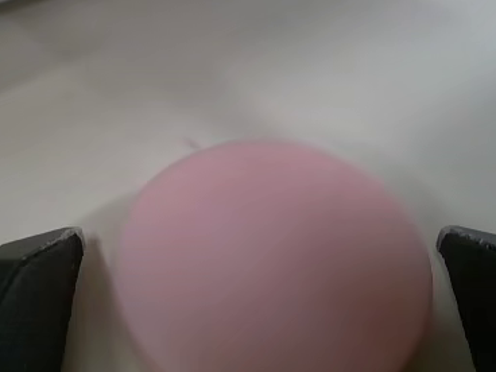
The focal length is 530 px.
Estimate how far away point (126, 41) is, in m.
0.14
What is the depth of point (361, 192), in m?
0.09
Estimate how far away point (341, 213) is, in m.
0.09
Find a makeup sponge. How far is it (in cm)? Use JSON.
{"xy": [275, 285], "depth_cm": 8.3}
